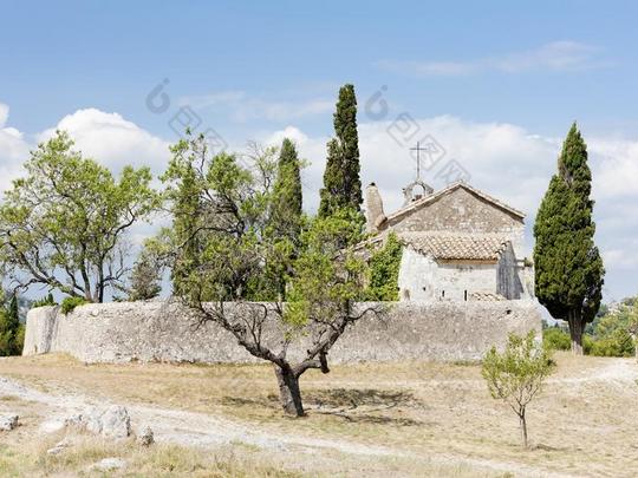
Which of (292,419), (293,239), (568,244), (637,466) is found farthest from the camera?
(568,244)

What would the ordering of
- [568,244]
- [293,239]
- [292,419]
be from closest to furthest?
[292,419], [293,239], [568,244]

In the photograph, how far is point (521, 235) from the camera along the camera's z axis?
169 feet

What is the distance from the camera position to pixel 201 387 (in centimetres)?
3507

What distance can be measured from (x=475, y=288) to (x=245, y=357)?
44.0ft

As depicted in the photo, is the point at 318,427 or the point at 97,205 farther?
the point at 97,205

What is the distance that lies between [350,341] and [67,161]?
62.5 ft

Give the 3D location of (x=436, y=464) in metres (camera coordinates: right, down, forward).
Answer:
(3.11, 5.97, 22.36)

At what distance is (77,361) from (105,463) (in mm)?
21333

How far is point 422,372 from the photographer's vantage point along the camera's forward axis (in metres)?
39.5

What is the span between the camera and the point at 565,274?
4566 cm

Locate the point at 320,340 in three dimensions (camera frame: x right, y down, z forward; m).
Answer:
(0.07, 4.23, 35.07)

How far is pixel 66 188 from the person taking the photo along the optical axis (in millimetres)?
46627

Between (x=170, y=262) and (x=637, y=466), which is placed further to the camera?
(x=170, y=262)

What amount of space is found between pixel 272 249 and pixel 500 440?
37.3 ft

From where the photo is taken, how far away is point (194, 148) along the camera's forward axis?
1605 inches

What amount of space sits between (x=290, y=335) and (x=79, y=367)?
12148mm

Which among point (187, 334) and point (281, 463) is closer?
point (281, 463)

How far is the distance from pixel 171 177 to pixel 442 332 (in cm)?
1523

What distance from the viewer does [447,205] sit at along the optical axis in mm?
51244

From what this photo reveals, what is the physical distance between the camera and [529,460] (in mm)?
26186

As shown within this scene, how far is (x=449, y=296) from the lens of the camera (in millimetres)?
44915

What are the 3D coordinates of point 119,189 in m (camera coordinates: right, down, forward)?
(-11.15, -2.78, 47.02)
